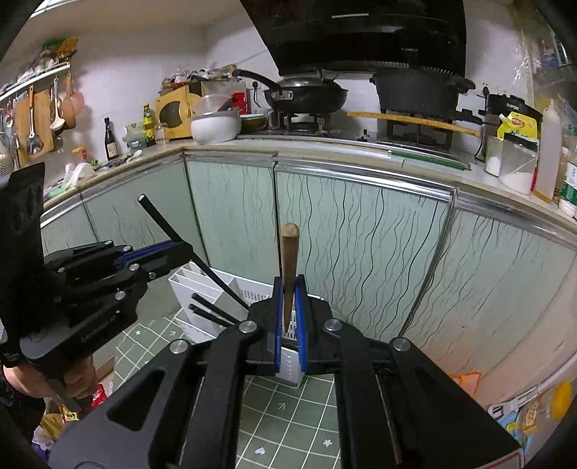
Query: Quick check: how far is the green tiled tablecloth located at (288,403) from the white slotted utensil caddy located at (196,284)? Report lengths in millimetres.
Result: 264 millimetres
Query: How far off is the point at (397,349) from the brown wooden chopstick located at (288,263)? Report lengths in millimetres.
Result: 60 millimetres
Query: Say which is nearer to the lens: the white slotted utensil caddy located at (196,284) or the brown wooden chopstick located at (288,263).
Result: The brown wooden chopstick
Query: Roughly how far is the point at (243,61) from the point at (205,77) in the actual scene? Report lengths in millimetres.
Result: 414 millimetres
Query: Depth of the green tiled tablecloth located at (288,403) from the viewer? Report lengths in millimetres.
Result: 302 millimetres
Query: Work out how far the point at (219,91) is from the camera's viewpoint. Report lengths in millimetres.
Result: 930 millimetres
